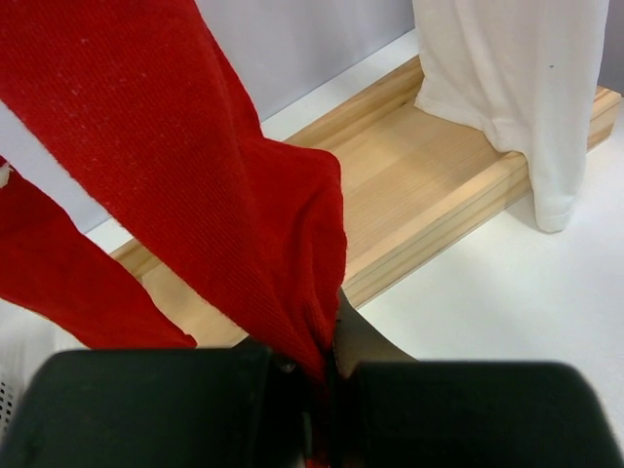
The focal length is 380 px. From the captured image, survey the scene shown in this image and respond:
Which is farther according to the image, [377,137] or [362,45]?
[362,45]

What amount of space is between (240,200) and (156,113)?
0.064ft

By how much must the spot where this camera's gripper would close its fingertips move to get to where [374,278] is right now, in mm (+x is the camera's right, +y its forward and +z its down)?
(53, 205, 21)

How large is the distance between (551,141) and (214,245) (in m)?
0.311

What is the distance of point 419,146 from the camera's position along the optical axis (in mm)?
468

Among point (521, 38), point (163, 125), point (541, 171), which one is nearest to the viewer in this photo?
point (163, 125)

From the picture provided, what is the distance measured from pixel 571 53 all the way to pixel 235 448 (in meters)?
0.299

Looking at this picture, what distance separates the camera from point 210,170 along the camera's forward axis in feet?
0.214

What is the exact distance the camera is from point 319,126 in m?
0.491

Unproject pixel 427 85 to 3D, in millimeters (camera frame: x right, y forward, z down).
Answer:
(143, 489, -193)

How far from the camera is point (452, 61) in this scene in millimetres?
430

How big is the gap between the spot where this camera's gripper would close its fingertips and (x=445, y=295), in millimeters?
234

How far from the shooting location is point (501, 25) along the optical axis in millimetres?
314

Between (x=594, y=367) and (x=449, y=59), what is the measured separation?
1.115 ft

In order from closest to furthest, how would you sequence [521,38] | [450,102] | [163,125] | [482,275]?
[163,125], [521,38], [482,275], [450,102]

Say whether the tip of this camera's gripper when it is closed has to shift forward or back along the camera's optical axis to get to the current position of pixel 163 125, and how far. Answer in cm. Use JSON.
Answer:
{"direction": "back", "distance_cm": 8.9}

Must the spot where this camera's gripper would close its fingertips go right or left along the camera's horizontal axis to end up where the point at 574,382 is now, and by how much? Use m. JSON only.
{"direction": "right", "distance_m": 0.021}

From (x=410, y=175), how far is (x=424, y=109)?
11.5cm

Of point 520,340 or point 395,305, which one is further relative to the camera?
point 395,305

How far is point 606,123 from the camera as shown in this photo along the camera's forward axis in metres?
0.368

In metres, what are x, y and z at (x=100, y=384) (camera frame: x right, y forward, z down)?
(-0.019, 0.033, 0.013)

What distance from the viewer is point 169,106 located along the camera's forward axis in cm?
6.1

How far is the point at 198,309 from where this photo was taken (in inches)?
17.24

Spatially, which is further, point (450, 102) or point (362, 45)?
point (362, 45)

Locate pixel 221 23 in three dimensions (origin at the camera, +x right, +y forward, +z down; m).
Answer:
(-0.140, 0.553, -0.309)

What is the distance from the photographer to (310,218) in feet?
0.334

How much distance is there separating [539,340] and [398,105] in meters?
0.351
